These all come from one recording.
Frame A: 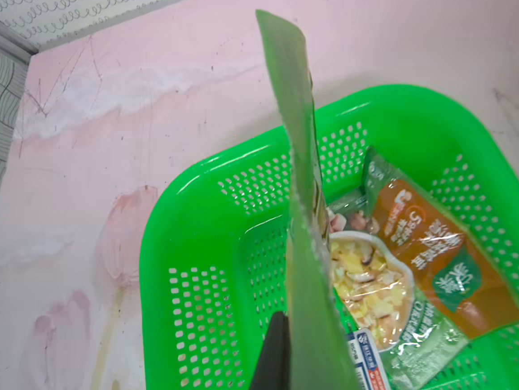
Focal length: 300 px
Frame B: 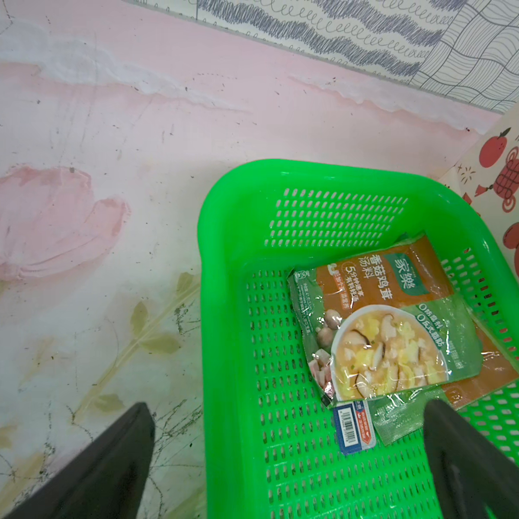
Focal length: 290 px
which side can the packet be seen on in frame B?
right
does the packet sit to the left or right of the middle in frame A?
right
